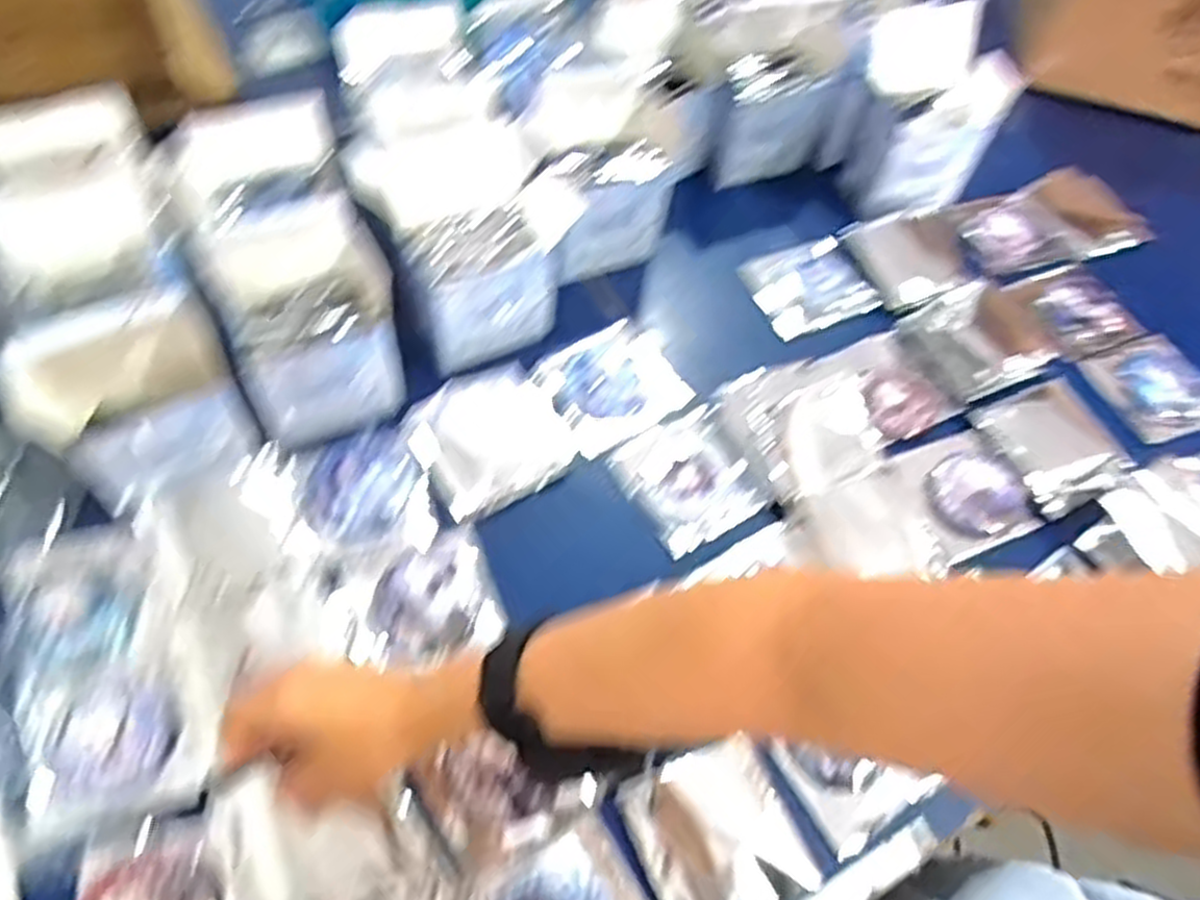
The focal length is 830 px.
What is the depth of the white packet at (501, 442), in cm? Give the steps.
Endpoints: (426, 470), (551, 395)
Physical span: about 11.1 cm
Span in the image = sqrt((551 - 426)^2 + (470 - 395)^2) = 146 px
Distance = focal length * physical span / span in the image = 830 * 11.1 / 146 = 63.1 cm
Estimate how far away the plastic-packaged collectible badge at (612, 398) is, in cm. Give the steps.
Endpoints: (558, 413), (662, 352)
Physical span: about 9.8 cm
Span in the image = sqrt((662 - 558)^2 + (413 - 352)^2) = 121 px
Distance = focal length * physical span / span in the image = 830 * 9.8 / 121 = 67.2 cm
